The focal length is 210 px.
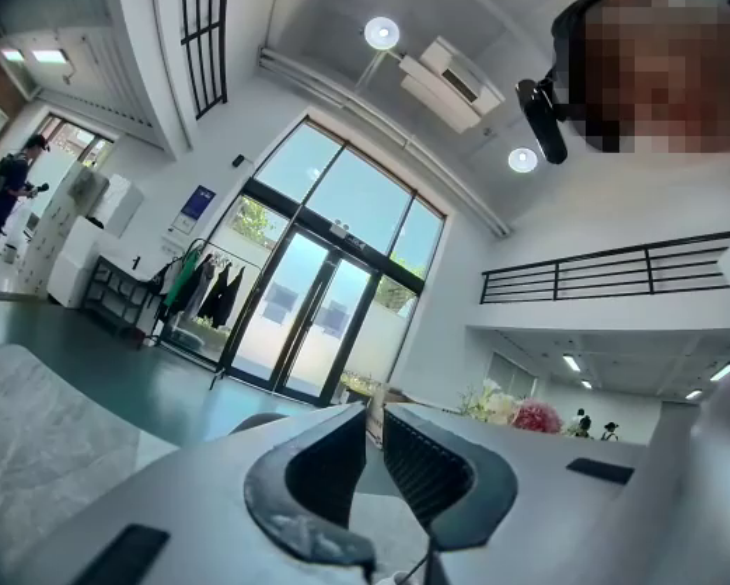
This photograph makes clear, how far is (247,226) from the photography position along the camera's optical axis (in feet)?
9.014

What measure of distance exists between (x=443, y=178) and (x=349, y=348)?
3.459 meters

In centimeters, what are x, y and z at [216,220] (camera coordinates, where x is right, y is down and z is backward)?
(-196.1, -96.2, -246.5)

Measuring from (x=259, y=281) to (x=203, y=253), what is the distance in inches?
31.86

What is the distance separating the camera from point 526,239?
3590 mm

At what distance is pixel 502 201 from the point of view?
4.341 m

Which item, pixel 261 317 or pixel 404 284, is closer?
pixel 261 317

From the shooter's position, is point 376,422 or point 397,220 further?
point 397,220

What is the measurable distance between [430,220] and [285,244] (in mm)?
2853

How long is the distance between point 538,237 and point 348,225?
3587mm

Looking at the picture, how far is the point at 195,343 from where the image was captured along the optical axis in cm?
238.8

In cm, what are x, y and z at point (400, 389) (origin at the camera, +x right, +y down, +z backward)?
(55.9, 156.5, -320.9)

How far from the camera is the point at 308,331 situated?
117.20 inches

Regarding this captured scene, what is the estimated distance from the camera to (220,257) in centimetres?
225.1

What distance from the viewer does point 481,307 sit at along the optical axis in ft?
12.293

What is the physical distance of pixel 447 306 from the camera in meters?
3.756

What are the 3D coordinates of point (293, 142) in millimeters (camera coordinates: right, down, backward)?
(-1202, -2507, -3101)

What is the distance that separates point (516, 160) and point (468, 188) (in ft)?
3.352

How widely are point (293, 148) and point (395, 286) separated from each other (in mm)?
2909

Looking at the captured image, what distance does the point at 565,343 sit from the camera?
298.1 centimetres
